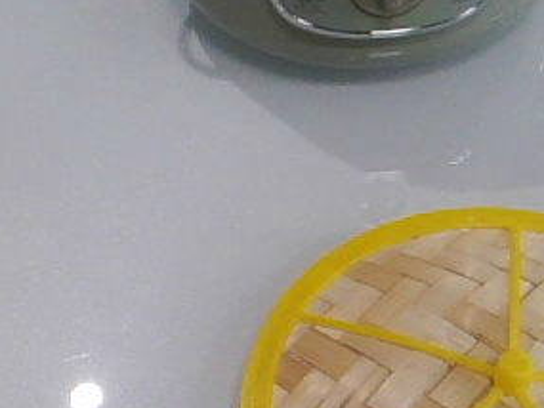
From the camera, how far is pixel (172, 256) (cm)?
47.7 centimetres

If I drew a straight line from pixel (359, 277) to pixel (157, 380), how long would it be (cm)?
10.5 centimetres

How far is pixel (48, 407) to pixel (8, 311) (cm)?
5.9 centimetres

Is the distance from the camera to pixel (8, 311) greater than the distance to pixel (321, 134)? (yes/no)
no

Along the viewing direction, how far away is pixel (75, 102) (cm)?
55.6 centimetres

I'm wondering how far pixel (75, 102) is from pixel (321, 134). Use cm.
14.8 centimetres

